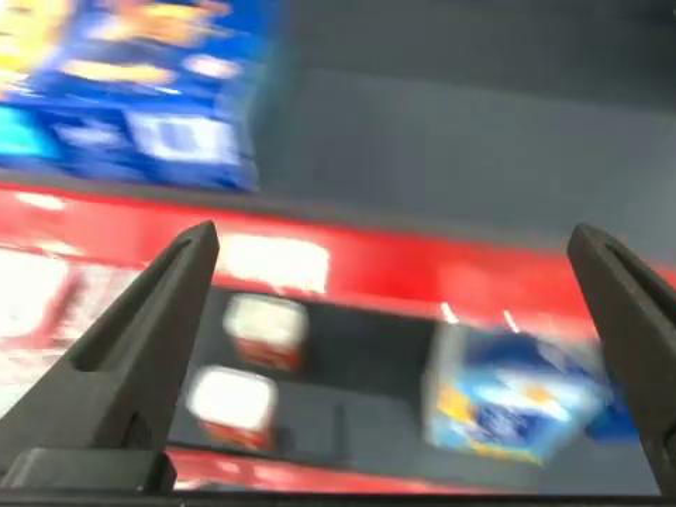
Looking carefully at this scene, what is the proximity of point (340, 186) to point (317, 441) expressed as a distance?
415 mm

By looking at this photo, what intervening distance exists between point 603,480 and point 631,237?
1.430 feet

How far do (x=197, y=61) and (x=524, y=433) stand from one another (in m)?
0.467

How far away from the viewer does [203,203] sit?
23.5 centimetres

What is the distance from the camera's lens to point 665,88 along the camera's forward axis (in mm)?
307

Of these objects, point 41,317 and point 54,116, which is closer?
point 54,116

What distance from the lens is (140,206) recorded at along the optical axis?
23.3cm

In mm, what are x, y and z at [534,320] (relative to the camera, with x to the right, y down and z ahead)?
(97, 33, 224)

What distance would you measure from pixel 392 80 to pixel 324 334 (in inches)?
16.88

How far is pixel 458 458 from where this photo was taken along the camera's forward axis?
54.7 cm

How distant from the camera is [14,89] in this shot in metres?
0.232

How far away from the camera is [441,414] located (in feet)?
1.591

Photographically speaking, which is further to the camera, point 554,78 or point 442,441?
point 442,441

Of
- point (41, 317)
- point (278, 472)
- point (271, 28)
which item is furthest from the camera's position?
point (278, 472)

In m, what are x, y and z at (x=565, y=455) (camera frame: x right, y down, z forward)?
(0.275, 0.244, 0.545)

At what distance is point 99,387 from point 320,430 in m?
0.541

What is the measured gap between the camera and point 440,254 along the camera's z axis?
0.218 m

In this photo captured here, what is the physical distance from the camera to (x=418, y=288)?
22.5cm

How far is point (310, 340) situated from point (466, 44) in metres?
0.449

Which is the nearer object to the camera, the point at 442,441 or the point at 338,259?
the point at 338,259

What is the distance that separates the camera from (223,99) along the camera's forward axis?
0.220 m

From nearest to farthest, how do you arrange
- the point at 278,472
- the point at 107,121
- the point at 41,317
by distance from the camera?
1. the point at 107,121
2. the point at 41,317
3. the point at 278,472

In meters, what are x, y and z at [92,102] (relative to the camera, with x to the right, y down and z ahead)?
(-0.116, -0.072, 0.222)
